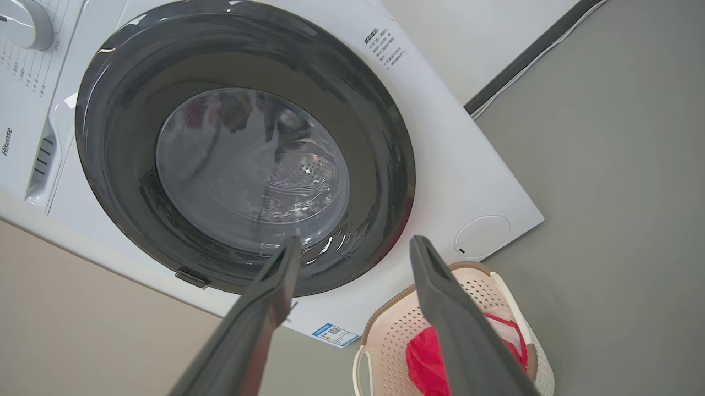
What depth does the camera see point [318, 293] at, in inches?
21.8 in
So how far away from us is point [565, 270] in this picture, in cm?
46.4 cm
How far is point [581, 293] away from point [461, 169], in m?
0.283 m
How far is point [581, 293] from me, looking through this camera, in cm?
42.8 cm
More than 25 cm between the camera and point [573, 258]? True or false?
True
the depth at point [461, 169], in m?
0.433 m
